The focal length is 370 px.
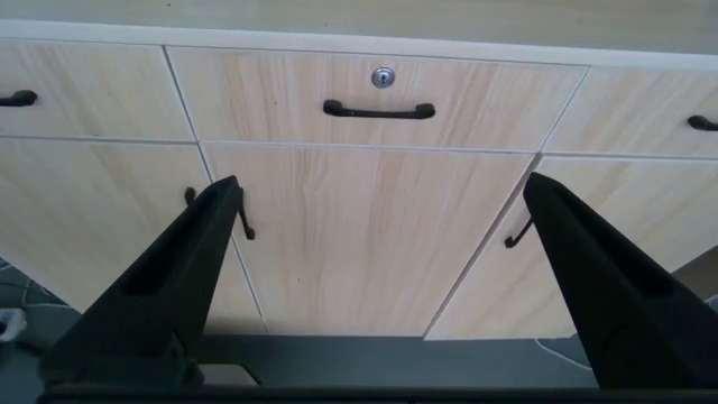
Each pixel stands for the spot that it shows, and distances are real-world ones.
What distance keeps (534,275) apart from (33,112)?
0.904 meters

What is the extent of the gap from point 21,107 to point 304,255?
17.89 inches

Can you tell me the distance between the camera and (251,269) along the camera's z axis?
0.755 metres

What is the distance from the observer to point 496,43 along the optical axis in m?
0.372

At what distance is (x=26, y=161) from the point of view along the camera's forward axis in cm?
48.6

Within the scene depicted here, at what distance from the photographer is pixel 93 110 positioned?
1.375ft

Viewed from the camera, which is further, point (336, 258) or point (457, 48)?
point (336, 258)

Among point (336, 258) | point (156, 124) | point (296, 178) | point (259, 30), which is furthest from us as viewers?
point (336, 258)

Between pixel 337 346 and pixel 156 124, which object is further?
pixel 337 346

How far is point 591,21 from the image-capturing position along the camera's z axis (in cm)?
41.9

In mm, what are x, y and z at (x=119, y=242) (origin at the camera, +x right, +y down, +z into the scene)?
(-431, 74, 665)

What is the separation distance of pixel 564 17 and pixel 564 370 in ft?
3.461

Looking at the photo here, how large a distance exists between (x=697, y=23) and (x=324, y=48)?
442 millimetres

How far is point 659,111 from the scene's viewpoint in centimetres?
45.2

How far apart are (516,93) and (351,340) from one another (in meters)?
0.879

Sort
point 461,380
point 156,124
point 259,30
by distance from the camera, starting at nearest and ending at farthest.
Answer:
point 259,30 → point 156,124 → point 461,380

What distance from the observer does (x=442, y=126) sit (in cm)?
44.9

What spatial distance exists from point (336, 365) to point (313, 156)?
0.775 meters

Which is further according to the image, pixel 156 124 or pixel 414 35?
pixel 156 124

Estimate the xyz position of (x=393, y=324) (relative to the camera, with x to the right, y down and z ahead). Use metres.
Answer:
(0.105, 0.351, 1.047)

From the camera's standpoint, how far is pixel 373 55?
372 mm

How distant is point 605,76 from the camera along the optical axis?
0.404m

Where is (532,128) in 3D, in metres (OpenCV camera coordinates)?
(0.221, -0.093, 0.459)
